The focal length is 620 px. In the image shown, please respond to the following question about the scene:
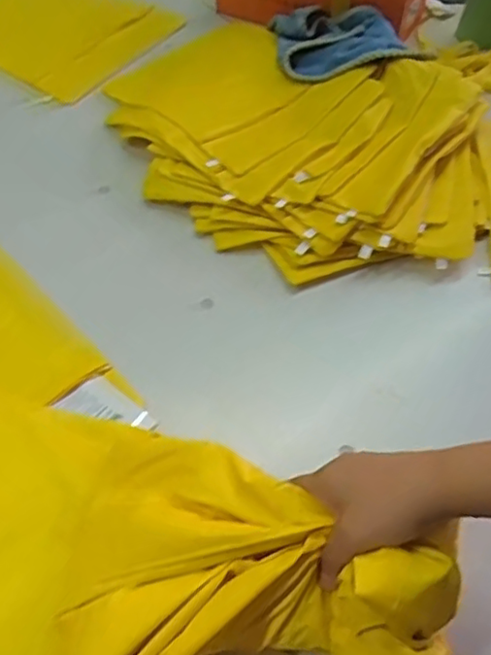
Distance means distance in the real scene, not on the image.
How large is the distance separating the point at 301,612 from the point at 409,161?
0.53m

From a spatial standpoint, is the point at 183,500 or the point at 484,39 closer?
the point at 183,500

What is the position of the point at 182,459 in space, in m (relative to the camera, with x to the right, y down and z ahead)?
(-0.049, 0.102, 0.481)

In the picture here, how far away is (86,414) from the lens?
0.58 meters

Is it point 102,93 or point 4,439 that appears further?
point 102,93

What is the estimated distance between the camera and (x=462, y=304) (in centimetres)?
69.1

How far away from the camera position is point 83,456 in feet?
1.78

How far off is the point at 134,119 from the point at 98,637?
24.48 inches

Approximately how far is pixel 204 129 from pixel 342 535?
686 millimetres

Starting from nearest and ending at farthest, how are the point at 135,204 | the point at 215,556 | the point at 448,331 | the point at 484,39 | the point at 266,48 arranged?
the point at 215,556 < the point at 448,331 < the point at 135,204 < the point at 266,48 < the point at 484,39

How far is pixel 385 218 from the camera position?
0.69 metres

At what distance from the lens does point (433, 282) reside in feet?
2.33

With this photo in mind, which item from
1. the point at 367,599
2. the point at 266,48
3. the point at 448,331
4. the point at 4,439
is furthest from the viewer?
the point at 266,48

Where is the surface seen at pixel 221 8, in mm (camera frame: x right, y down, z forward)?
(-39, -512, 1016)

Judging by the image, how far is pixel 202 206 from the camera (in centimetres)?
73.6

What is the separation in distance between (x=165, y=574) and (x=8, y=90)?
0.71 meters

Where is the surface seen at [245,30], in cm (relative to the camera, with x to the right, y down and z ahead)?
(0.0, -40.8, 87.2)

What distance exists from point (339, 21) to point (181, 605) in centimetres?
83.4

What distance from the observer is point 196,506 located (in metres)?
0.45

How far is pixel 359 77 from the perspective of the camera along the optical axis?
839 mm

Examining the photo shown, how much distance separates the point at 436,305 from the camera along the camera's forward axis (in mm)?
691

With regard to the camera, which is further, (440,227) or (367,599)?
(440,227)

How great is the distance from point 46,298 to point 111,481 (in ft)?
0.81
